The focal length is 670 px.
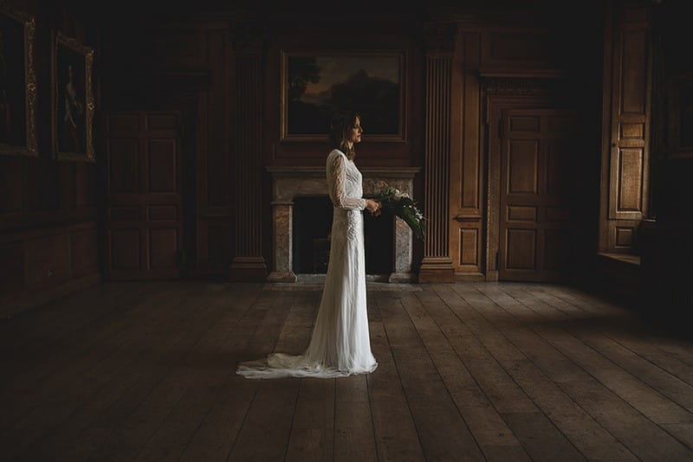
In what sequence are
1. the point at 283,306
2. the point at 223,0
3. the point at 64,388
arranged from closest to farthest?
the point at 64,388
the point at 283,306
the point at 223,0

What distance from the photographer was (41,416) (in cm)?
346

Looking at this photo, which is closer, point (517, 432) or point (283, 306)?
point (517, 432)

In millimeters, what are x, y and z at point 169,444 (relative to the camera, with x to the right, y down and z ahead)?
(-822, 991, 3100)

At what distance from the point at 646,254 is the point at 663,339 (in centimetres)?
120

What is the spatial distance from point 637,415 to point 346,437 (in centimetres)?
156

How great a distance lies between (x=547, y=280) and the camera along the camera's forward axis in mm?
8477

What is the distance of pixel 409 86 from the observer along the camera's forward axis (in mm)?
8523

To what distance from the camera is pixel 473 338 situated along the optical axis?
535 centimetres

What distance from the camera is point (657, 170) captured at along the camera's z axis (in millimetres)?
6879

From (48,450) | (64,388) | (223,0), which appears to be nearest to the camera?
(48,450)

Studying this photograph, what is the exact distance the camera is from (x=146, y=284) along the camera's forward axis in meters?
8.20

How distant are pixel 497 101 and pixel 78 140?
5.11 m

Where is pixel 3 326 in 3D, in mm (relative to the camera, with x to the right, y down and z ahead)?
(-2921, 816, 5691)

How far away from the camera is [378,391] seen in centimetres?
394

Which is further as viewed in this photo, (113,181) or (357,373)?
(113,181)

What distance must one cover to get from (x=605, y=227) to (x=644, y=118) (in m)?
1.32

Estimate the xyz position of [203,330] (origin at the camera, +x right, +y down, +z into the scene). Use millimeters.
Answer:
(-1204, 840, 5605)

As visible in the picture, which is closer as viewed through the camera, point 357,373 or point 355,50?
point 357,373

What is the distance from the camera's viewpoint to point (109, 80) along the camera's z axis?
841 centimetres

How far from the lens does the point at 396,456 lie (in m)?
2.97

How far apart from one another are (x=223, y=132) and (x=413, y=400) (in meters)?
5.59

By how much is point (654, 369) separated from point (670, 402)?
73cm
